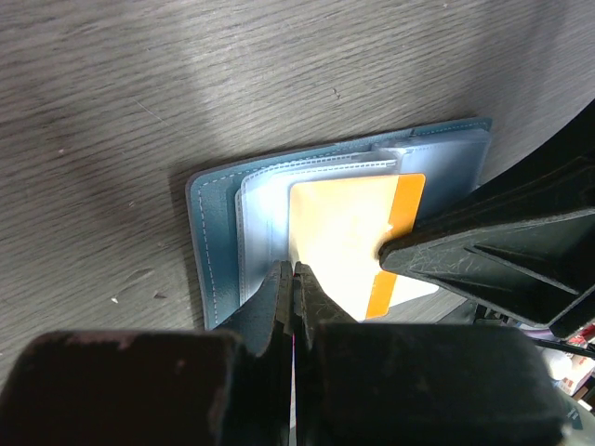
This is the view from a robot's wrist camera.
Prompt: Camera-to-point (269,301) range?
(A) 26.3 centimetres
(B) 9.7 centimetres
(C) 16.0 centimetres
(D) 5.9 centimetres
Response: B

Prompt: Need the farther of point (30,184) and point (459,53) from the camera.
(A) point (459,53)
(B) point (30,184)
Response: A

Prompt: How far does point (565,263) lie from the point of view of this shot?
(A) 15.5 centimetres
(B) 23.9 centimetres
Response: A

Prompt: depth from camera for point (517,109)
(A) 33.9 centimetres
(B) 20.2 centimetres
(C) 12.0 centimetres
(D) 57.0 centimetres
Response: B

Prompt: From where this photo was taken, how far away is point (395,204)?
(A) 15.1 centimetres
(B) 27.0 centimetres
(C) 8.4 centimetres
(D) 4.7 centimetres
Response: A

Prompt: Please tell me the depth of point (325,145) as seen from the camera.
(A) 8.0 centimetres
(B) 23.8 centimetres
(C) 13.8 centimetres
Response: C

